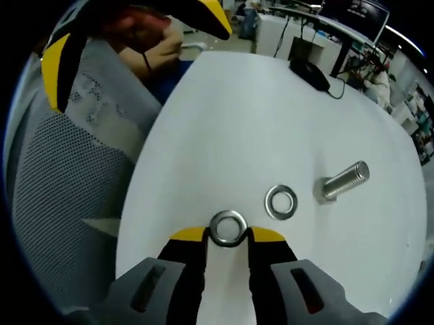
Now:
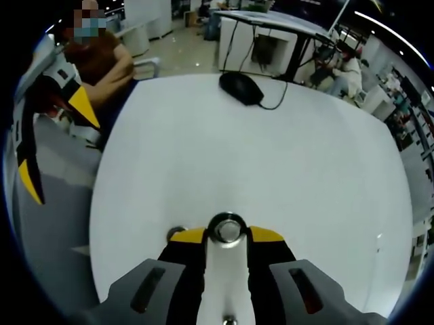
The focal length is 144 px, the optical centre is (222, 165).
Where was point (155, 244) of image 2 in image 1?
[245, 210]
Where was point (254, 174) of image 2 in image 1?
[337, 146]
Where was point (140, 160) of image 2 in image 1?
[224, 112]
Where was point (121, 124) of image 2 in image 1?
[190, 80]
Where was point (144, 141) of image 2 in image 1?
[226, 97]
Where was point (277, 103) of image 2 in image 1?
[340, 95]
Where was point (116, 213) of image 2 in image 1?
[184, 168]
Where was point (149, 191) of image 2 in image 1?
[239, 144]
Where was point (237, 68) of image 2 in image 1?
hidden
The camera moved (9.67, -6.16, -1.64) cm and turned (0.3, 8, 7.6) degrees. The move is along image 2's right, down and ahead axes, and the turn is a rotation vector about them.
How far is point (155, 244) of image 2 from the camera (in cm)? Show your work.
Match in image 1: (245, 210)
Lens distortion: too large to triangulate
Estimated depth ≈ 15.3 cm
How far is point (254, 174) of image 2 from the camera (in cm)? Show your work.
Match in image 1: (337, 146)
Lens distortion: too large to triangulate
Estimated depth ≈ 20.4 cm
